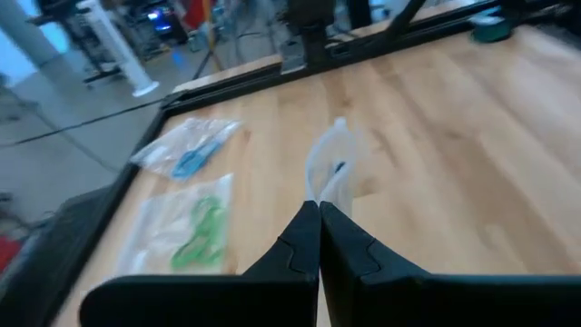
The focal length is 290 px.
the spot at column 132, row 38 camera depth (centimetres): 401.9
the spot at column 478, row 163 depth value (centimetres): 33.0
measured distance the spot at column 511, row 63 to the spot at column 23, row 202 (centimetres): 296.9
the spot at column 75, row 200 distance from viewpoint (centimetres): 82.8
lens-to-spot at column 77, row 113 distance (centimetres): 337.6
